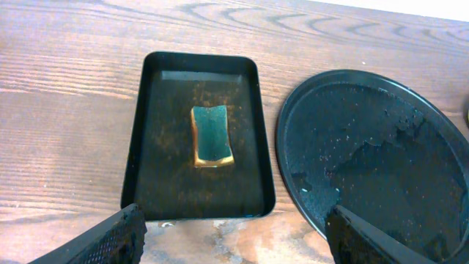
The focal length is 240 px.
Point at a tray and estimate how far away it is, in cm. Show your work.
Position in the image: (178, 191)
Edges: (132, 136), (266, 136)
Apparent size = 266 - 132 = 134 px
Real size ≈ 19.0 cm
Distance from the camera = focal length * real size / apparent size = 240 * 19.0 / 134 = 34.0 cm
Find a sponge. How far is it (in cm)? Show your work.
Position in the image: (212, 149)
Edges: (210, 107), (214, 166)
Apparent size = sqrt((214 - 210)^2 + (166 - 107)^2) = 59 px
Real size ≈ 8.8 cm
Distance from the camera = focal length * real size / apparent size = 240 * 8.8 / 59 = 35.8 cm
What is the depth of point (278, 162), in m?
0.361
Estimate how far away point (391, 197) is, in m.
0.366
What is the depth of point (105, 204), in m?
0.301
